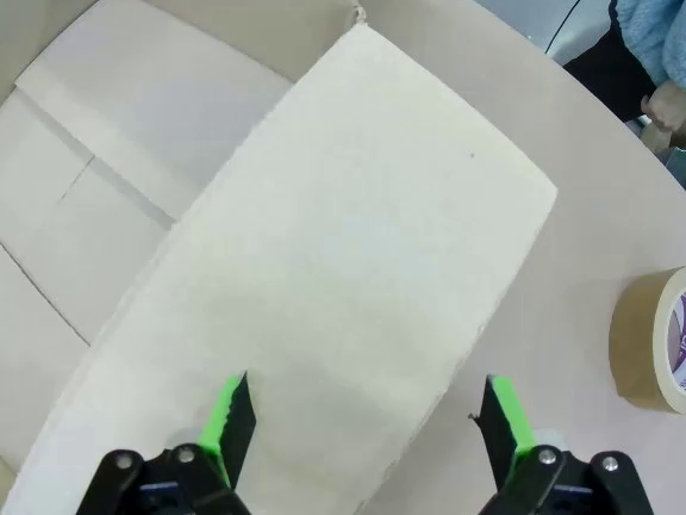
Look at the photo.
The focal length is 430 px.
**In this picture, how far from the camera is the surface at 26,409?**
about 21.8 centimetres

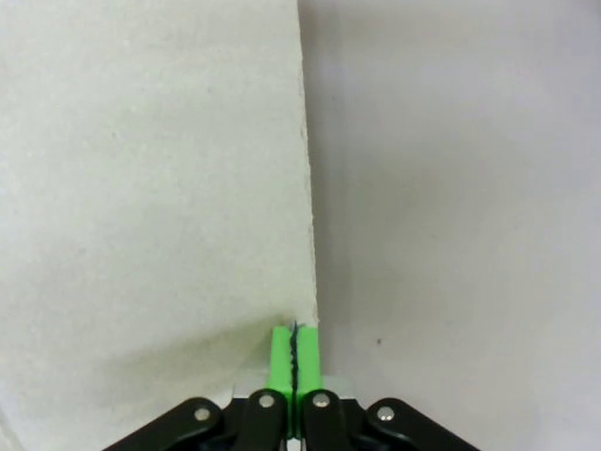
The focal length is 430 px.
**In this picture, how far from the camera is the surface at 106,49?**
about 10.4 centimetres

